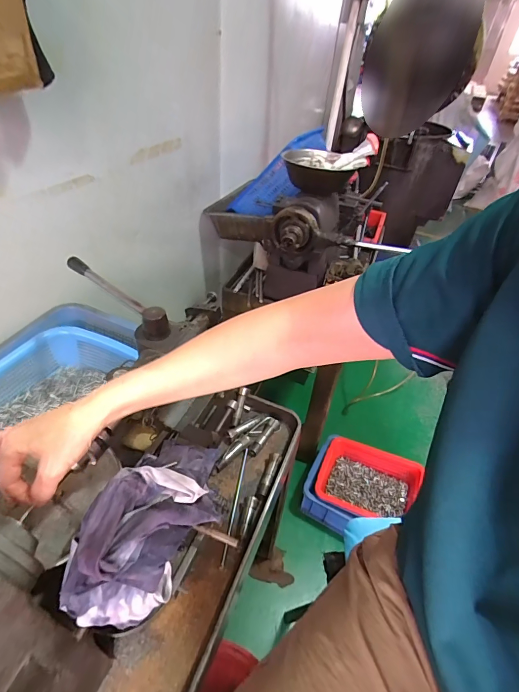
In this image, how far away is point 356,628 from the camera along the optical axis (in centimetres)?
34.0

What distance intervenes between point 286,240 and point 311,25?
1238 millimetres

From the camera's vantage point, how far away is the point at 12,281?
0.698 metres

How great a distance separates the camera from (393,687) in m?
0.312

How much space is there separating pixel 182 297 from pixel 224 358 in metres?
0.856

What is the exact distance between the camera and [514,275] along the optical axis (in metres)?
0.210

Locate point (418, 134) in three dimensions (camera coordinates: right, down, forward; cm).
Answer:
(78.6, -104.8, 176.9)

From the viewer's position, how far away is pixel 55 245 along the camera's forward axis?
0.758 metres

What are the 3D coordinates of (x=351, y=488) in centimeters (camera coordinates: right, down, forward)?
(30.6, 47.4, 119.2)

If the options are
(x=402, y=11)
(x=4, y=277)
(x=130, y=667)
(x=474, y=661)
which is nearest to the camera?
(x=474, y=661)

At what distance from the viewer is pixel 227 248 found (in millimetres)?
1424

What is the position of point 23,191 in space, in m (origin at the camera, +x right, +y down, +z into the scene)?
(-0.447, -0.293, 0.678)

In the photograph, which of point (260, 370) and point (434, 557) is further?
point (260, 370)

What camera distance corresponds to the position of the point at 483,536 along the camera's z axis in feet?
0.872

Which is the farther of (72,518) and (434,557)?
(72,518)

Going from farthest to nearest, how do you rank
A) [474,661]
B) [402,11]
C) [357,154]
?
[402,11]
[357,154]
[474,661]

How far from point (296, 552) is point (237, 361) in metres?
1.036

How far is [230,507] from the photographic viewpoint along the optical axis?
1.857 feet

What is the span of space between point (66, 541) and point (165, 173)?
0.949 m

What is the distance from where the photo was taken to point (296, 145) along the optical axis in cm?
106.2

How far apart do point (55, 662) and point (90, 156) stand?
0.861 metres

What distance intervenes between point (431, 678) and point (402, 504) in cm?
92.1
